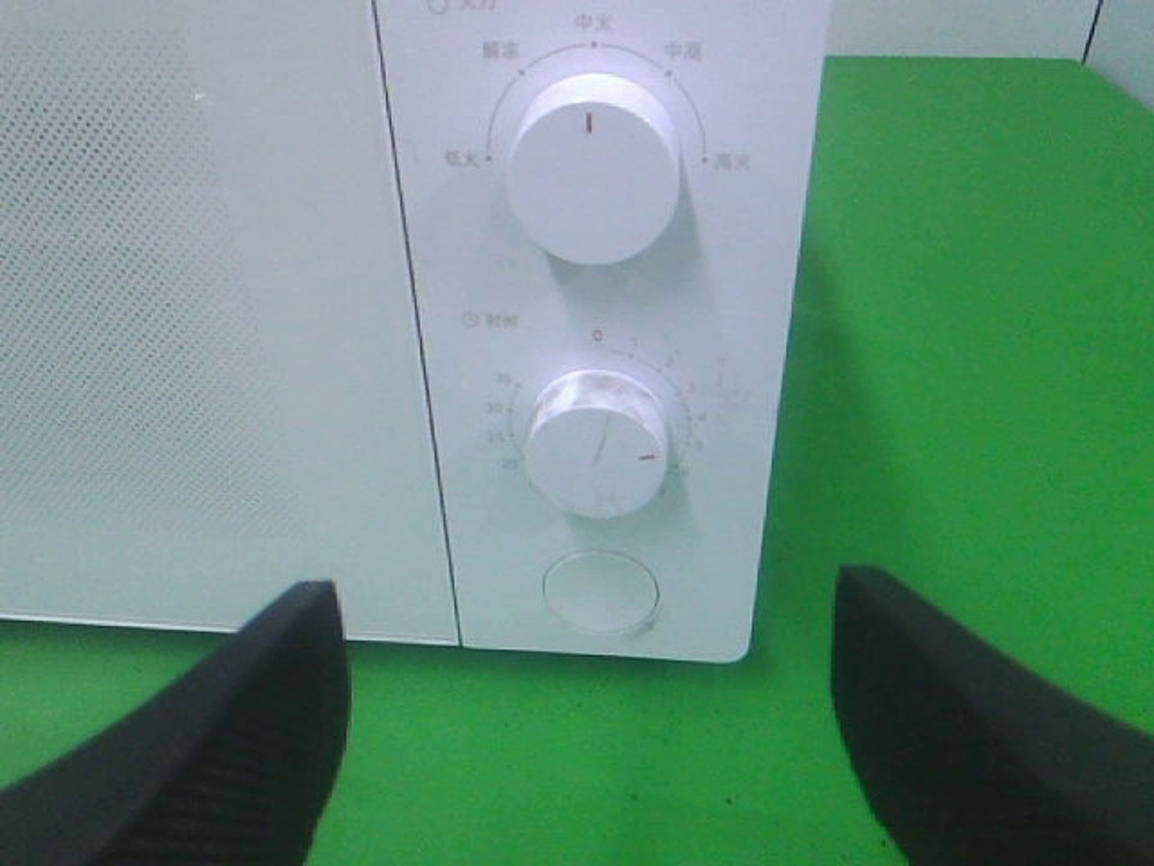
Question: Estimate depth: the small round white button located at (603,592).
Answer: Around 27.1 centimetres

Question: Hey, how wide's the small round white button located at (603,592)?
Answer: Around 3.5 centimetres

